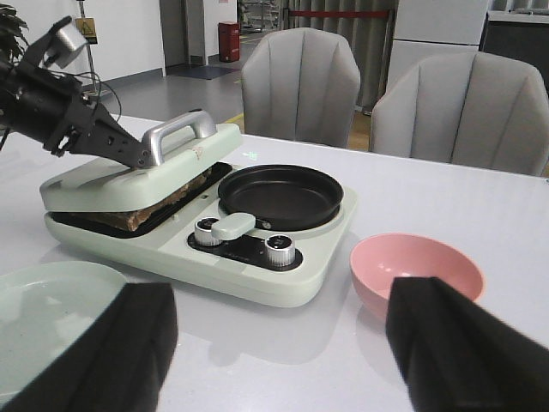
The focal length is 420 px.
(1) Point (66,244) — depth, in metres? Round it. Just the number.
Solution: 0.52
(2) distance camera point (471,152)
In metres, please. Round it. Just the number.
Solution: 1.24
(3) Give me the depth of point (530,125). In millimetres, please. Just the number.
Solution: 1097
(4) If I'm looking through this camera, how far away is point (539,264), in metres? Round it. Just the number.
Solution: 0.55
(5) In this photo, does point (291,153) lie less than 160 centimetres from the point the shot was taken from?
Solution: yes
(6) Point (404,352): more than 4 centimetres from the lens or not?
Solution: yes
